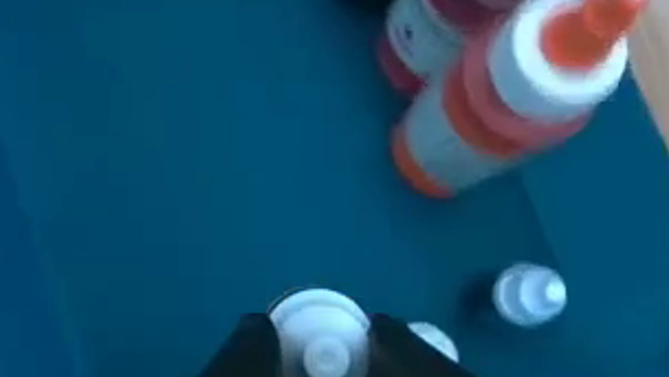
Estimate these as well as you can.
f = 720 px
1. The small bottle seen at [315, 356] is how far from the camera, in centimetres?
It's 11 centimetres away.
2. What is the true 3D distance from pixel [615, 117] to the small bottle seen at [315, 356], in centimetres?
approx 15 centimetres
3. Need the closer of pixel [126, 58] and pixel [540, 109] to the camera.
Pixel [540, 109] is closer.
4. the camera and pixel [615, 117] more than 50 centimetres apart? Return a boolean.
false
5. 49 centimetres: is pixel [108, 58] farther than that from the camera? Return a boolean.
false
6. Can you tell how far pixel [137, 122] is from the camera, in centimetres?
Close to 25 centimetres.
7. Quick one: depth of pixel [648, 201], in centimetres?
I'd estimate 23 centimetres.
